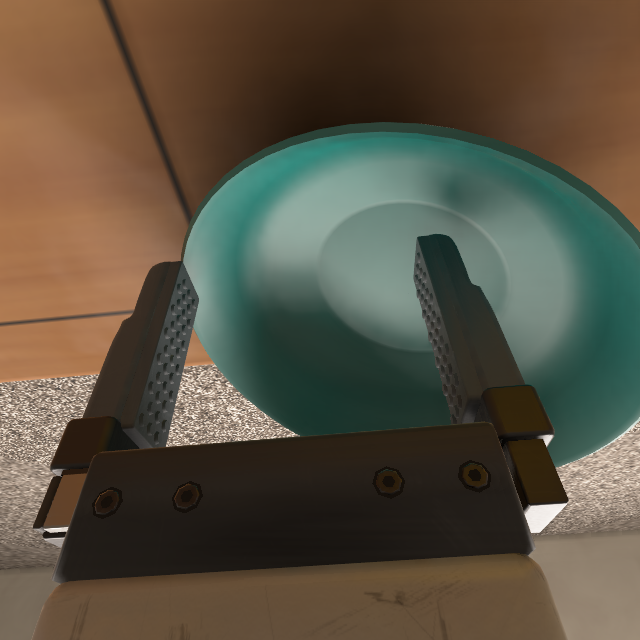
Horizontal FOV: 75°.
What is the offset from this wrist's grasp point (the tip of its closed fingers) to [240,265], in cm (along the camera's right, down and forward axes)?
(-2.3, -0.4, 2.2)

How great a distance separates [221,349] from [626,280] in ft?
0.419

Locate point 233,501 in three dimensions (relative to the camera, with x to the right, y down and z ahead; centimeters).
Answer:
(-1.3, 2.8, 6.4)

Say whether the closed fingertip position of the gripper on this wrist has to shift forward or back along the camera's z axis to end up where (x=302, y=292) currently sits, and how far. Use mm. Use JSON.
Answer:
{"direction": "forward", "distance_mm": 39}

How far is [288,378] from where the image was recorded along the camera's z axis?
0.181 m

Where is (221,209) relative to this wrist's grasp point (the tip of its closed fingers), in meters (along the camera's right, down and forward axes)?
(-0.022, -0.015, -0.014)

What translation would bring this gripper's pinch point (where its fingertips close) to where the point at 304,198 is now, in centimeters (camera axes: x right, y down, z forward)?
(0.1, -2.3, 0.5)

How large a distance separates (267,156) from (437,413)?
0.422ft

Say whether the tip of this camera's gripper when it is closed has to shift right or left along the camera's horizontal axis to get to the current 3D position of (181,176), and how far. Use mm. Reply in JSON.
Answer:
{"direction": "left", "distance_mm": 40}

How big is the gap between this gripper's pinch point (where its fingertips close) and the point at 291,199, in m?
0.024

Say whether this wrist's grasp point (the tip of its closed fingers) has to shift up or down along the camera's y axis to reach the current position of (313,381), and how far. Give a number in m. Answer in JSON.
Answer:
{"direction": "down", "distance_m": 0.043}

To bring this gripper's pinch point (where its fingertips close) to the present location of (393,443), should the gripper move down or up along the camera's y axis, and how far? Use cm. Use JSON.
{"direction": "down", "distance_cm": 3.6}

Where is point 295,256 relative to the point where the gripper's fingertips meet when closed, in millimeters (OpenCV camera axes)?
(-3, -8, 27)

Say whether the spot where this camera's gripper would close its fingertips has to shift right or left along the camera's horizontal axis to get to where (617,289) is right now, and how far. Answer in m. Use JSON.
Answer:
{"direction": "right", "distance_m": 0.082}

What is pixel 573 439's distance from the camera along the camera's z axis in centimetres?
13.3

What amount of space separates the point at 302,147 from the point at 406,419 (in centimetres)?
12.8

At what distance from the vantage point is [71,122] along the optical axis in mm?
125

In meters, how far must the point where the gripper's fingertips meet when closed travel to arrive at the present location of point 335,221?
0.025

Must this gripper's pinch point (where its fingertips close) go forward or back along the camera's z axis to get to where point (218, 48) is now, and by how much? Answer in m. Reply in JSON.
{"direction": "back", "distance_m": 0.017}

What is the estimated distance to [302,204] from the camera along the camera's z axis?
0.449 ft
